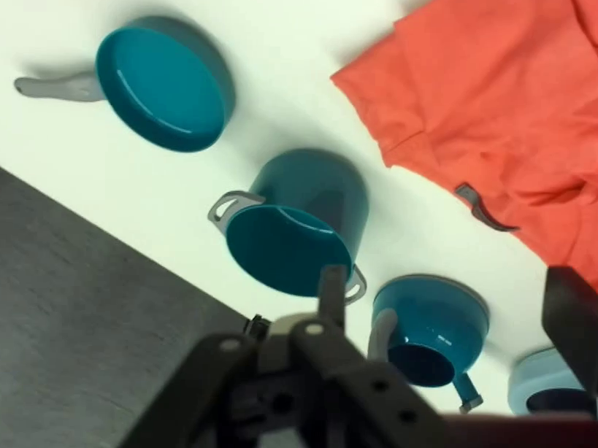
- Point (x=235, y=293) or the round teal pot located at (x=320, y=184): which one is nearer the camera?
- the round teal pot located at (x=320, y=184)
- From where this photo was taken, how far away is the shallow teal frying pan located at (x=163, y=90)?
- around 47.9 centimeters
- Is the gap between the camera and the teal kettle located at (x=448, y=314) smaller than 100 centimeters?
- yes
- What depth does the camera see point (x=2, y=245) at?
- around 85.3 centimeters
- Of point (x=422, y=26) and point (x=28, y=85), which has the smaller depth?
- point (x=422, y=26)
- What depth would a depth sensor at the camera report for point (x=542, y=8)?
- around 31.9 centimeters
- distance from camera to point (x=537, y=344)?
- around 57.0 centimeters
- How far off is point (x=306, y=338) from whoever took this picture?
- around 11.9 centimeters
